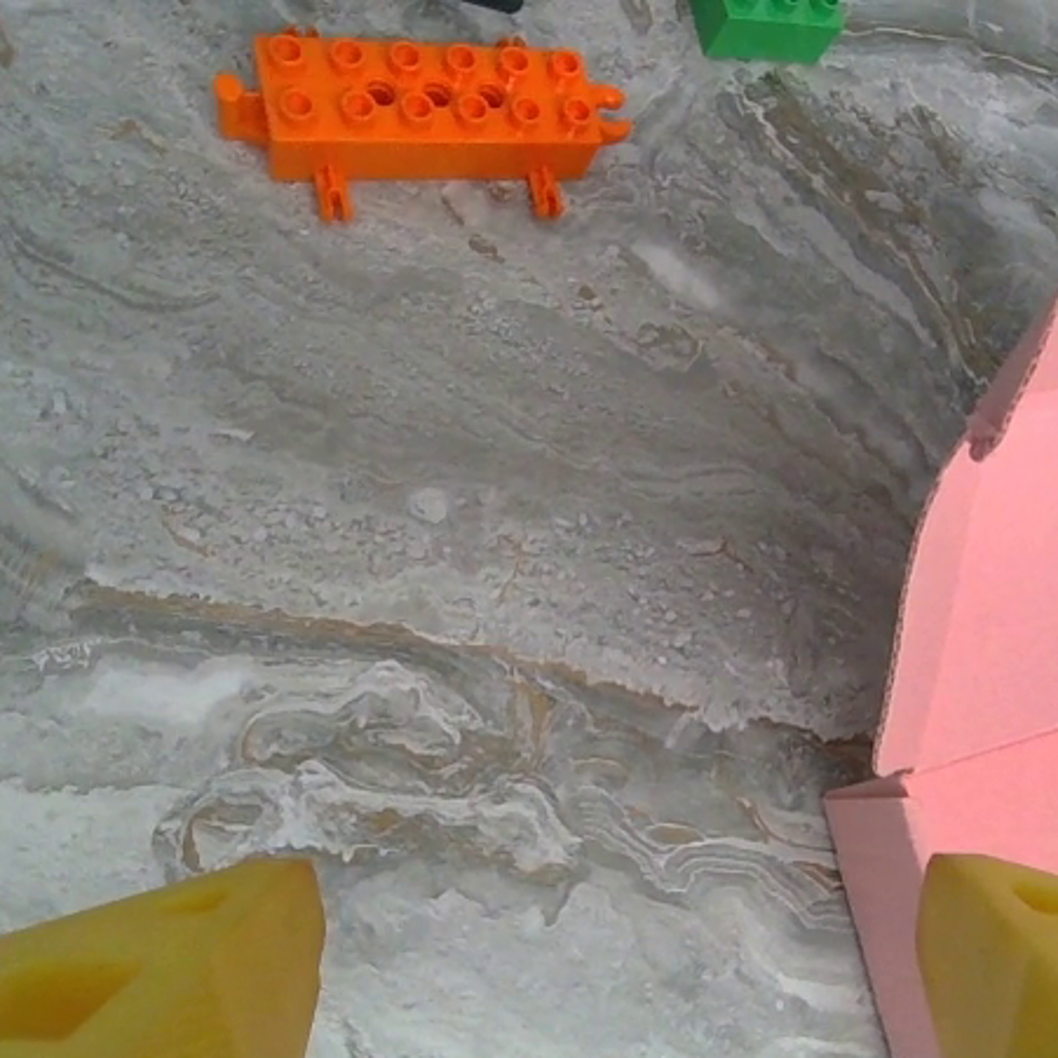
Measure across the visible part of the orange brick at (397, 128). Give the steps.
Real span ≈ 11.8 cm
Edges: (219, 119), (622, 140)
Span in pixels = √((622 - 219)² + (140 - 119)²) = 404 px
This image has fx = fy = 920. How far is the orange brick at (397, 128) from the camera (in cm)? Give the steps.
Depth = focal length × real span / span in pixels = 920 × 11.8 / 404 = 26.9 cm
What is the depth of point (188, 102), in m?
0.254
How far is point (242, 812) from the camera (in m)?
0.223
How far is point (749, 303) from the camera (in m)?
0.307
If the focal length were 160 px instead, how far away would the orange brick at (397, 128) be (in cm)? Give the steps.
Depth = focal length × real span / span in pixels = 160 × 11.8 / 404 = 4.7 cm
